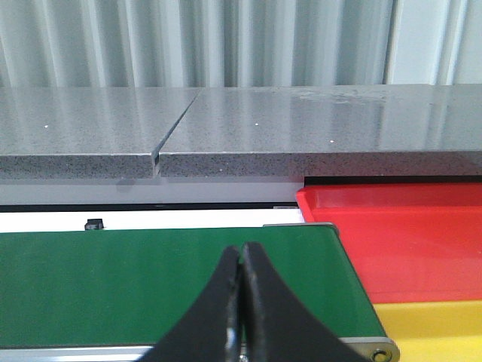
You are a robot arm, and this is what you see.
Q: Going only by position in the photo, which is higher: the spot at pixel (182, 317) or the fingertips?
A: The fingertips.
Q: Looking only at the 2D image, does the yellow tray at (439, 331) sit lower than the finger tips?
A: Yes.
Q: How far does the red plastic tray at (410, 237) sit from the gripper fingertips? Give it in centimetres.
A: Roughly 42.5cm.
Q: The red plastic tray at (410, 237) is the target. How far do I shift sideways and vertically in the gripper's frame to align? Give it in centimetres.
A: Right by 22.0cm and down by 17.5cm.
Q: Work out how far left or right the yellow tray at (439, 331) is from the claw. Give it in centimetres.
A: Right by 17.2cm.
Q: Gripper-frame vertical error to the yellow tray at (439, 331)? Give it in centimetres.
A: Down by 17.2cm.
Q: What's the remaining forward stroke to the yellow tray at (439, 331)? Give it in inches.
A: Roughly 6.1in.
